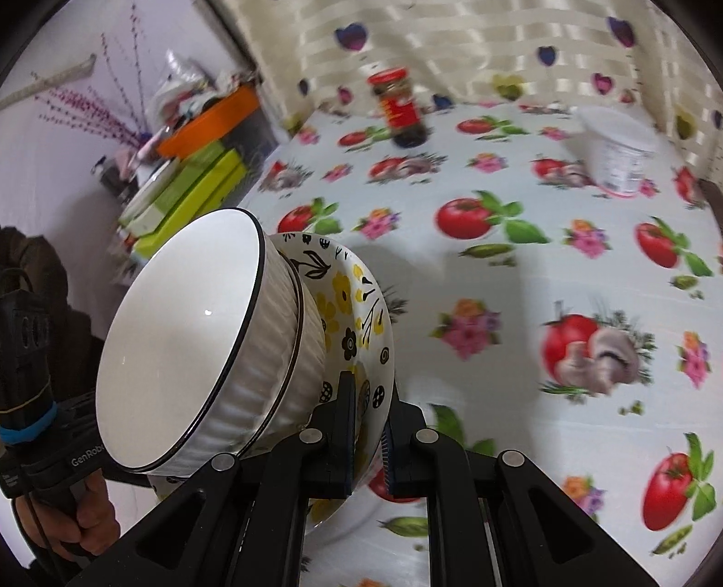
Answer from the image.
The surface at (195, 262) lies at a distance from the surface at (423, 456) of about 13.9 cm.
The surface at (414, 396) and the surface at (274, 347) are 15.8 cm apart.
The surface at (274, 347) sits deeper in the scene than the surface at (192, 501), by 3.9 cm.
Between the surface at (423, 456) and the surface at (195, 262), the one that lies farther from the camera is the surface at (195, 262).
Weighing the surface at (414, 396) against the surface at (421, 297) for camera distance, the nearer is the surface at (414, 396).
